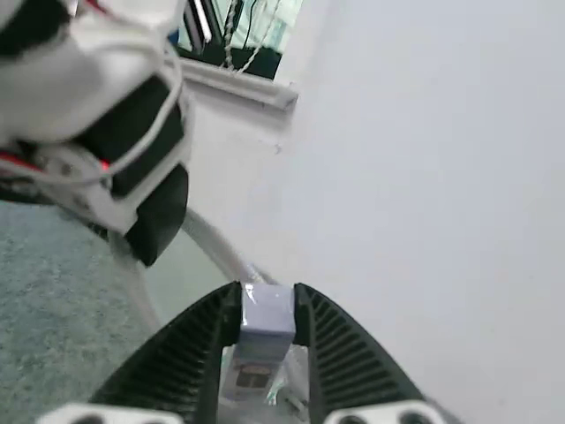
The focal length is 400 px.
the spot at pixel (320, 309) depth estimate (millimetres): 110
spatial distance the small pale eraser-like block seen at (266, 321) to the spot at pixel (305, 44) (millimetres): 514
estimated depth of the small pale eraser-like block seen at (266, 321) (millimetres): 118
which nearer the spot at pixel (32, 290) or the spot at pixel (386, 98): spot at pixel (32, 290)
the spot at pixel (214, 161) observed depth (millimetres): 662
